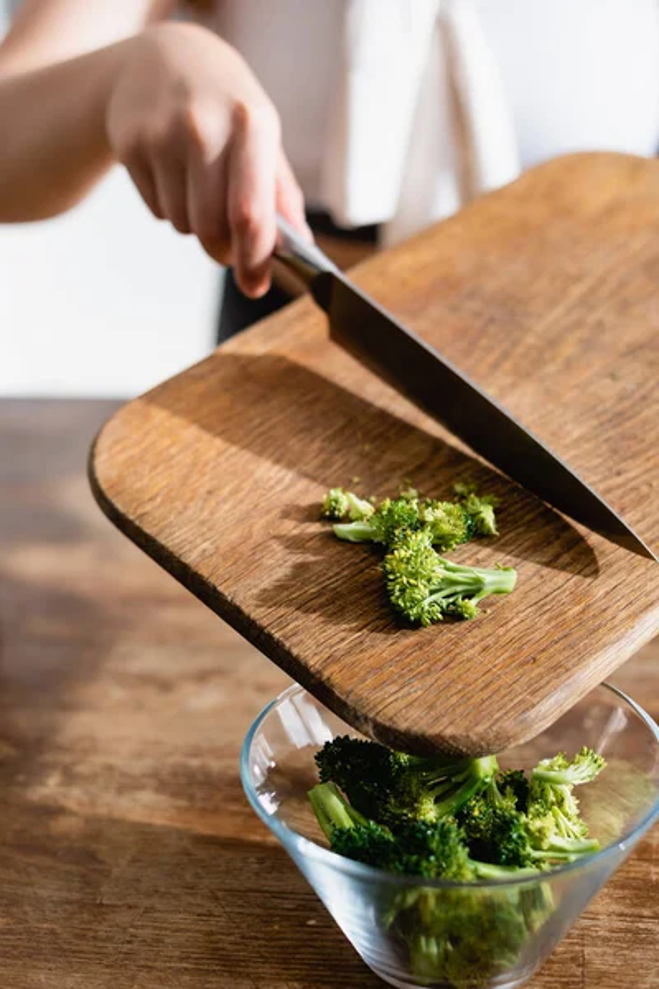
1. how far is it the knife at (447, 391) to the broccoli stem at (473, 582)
Approx. 12.1 cm.
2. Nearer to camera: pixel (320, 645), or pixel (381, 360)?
Pixel (320, 645).
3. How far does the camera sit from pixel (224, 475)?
Approx. 82.0 cm.
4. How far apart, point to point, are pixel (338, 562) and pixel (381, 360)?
Approx. 13.4 cm.
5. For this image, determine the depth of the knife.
Approx. 82.6 cm.
